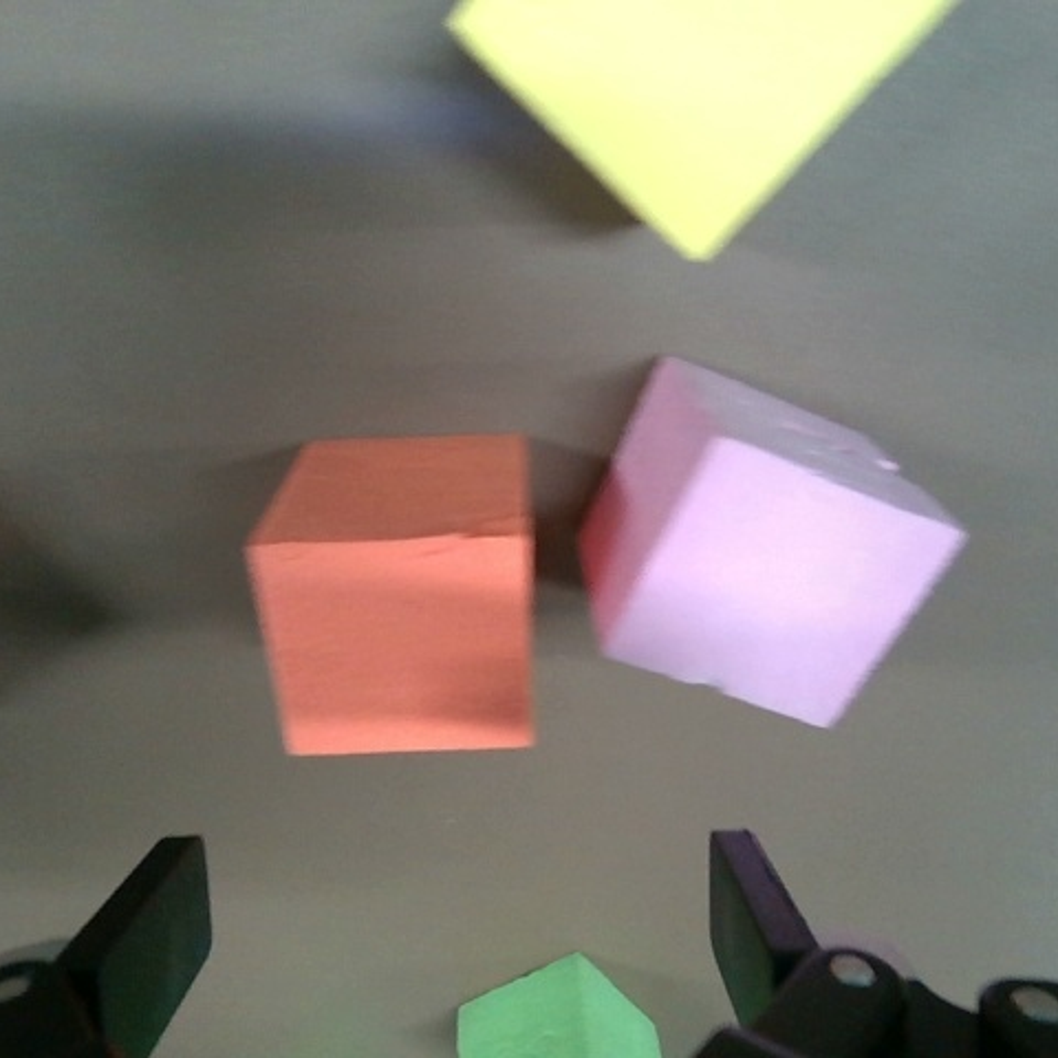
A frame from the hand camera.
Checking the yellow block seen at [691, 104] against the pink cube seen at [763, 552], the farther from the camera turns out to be the pink cube.
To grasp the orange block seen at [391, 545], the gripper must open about 2.4 inches.
